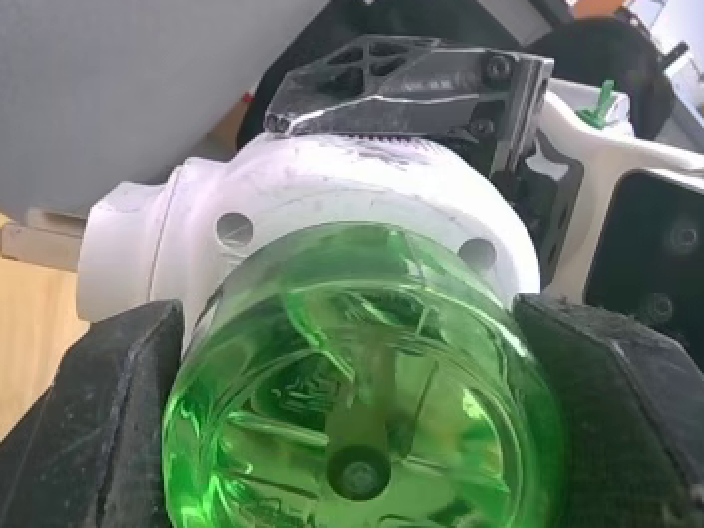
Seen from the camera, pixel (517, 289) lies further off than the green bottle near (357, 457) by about 3.2 centimetres.
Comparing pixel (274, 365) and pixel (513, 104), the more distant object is pixel (513, 104).
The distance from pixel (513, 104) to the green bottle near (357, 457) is 11.2 centimetres.
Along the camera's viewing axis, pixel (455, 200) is 11.1 centimetres out.
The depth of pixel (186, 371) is 8.5 centimetres.
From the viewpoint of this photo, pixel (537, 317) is 9.2 centimetres away.
